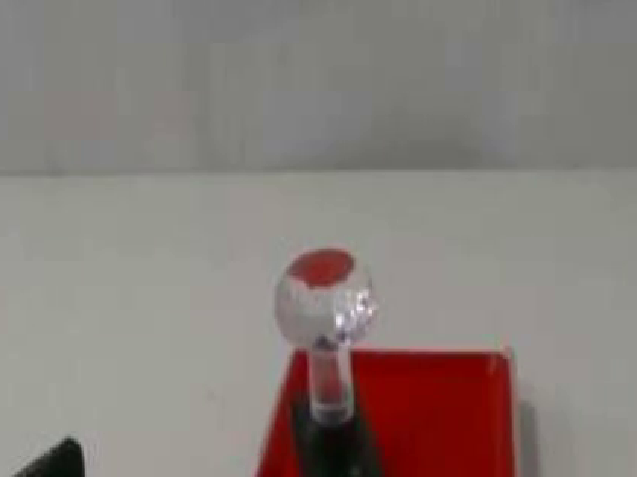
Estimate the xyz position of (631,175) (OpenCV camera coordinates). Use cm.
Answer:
(18.4, -2.8, 43.1)

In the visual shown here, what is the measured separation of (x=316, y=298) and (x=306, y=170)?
0.252 metres

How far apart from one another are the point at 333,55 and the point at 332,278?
23.7 centimetres

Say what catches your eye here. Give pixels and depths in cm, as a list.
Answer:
- stamp (333, 421): 24.7 cm

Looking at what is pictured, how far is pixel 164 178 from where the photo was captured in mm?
493

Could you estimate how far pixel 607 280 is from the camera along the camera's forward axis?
13.95 inches

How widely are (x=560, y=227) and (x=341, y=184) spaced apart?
0.434ft

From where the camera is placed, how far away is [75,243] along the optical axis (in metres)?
0.431

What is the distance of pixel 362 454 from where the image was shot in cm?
23.6

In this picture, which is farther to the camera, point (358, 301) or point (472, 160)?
point (472, 160)

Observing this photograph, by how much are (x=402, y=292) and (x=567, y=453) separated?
0.374 feet

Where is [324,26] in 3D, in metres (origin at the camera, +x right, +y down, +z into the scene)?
(0.004, -0.094, 0.445)

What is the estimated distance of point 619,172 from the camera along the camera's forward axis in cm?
43.2

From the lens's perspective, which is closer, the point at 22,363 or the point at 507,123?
the point at 22,363

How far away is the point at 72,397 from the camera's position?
31.9 cm

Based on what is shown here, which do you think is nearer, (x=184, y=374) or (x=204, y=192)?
(x=184, y=374)

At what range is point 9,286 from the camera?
1.311ft

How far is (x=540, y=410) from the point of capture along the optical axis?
28.8 cm
